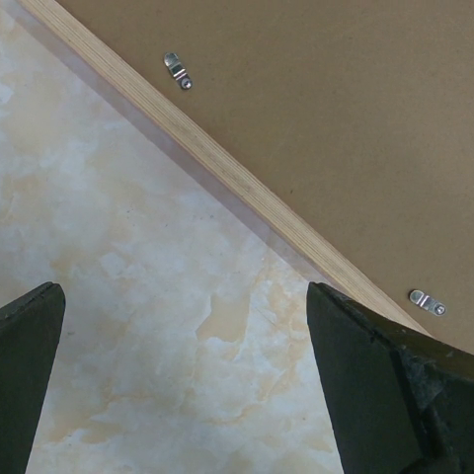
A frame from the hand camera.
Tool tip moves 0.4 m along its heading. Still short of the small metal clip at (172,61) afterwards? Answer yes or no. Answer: No
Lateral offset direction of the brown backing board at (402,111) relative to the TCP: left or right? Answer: Right
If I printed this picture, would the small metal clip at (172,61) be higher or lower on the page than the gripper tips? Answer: Higher
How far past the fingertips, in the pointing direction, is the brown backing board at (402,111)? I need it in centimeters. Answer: Approximately 13.9 cm
